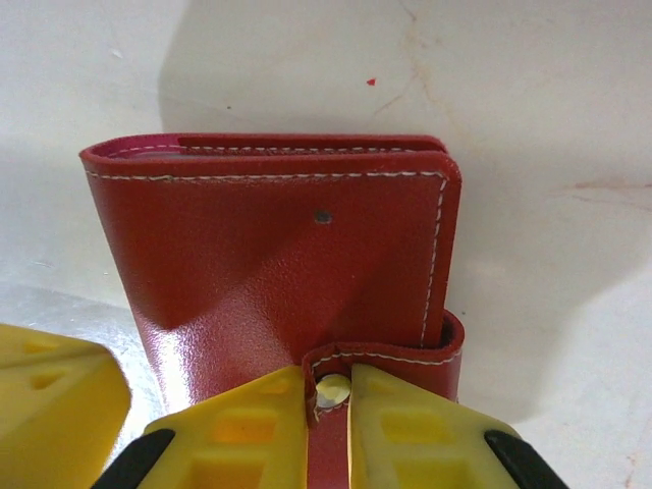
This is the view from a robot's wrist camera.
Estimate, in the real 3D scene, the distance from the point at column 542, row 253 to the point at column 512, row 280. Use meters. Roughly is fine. around 0.01 meters
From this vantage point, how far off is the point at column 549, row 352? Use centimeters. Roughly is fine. around 10 centimeters
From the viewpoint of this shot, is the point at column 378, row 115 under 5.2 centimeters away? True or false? false
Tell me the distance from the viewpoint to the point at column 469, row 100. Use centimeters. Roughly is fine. around 7 centimeters
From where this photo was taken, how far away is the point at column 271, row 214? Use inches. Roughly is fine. around 3 inches
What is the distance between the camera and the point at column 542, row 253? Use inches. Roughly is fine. around 3 inches
